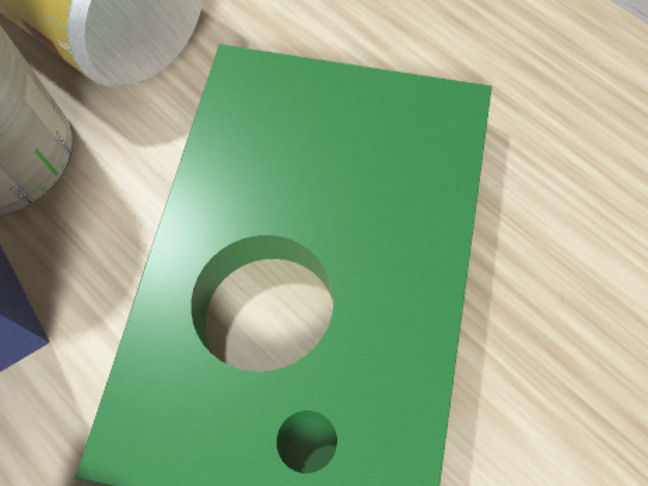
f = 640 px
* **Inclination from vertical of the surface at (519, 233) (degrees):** 90
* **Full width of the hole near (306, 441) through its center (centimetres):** 2
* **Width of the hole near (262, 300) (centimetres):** 5
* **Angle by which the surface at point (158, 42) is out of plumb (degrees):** 0
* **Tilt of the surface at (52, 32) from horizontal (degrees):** 75
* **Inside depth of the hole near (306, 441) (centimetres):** 2
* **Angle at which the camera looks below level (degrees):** 67
